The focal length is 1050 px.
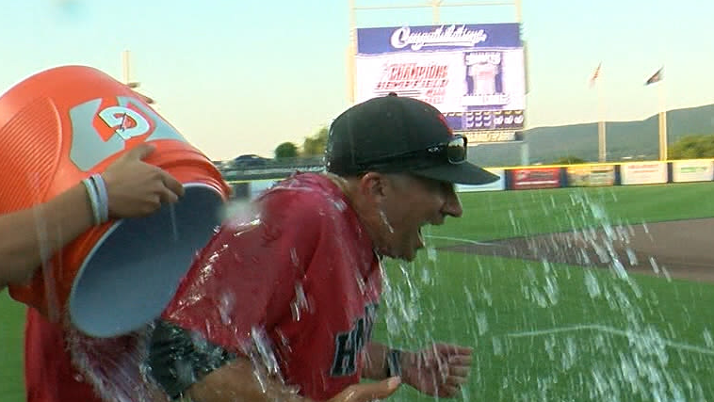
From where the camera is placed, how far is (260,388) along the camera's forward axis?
191 centimetres

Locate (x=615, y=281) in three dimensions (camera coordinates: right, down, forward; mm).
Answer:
(3655, 1145, 14759)

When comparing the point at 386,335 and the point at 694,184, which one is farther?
the point at 694,184

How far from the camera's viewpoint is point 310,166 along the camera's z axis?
10.7 ft

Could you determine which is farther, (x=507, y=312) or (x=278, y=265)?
(x=507, y=312)

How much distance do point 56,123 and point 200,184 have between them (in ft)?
0.96

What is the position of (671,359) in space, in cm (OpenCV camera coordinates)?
(244, 123, 809)

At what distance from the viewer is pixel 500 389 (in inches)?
285

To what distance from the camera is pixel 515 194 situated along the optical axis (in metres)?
45.6

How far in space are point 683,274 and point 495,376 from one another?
9.02 m

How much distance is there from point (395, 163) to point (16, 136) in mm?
756

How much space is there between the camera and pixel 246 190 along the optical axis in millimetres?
3920

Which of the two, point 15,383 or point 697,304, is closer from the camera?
point 15,383

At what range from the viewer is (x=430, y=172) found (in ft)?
7.31

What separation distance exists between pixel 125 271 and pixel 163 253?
0.32 feet

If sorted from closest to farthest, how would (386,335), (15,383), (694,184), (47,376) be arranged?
(47,376) < (15,383) < (386,335) < (694,184)

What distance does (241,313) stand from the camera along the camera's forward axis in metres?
1.95

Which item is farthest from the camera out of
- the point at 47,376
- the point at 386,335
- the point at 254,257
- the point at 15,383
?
the point at 386,335

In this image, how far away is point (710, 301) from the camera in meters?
12.0

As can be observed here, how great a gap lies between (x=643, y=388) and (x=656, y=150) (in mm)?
73008

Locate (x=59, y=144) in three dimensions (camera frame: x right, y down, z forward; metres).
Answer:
(-0.55, -0.10, 1.96)

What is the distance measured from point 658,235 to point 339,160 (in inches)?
902

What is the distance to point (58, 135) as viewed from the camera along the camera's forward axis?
77.3 inches
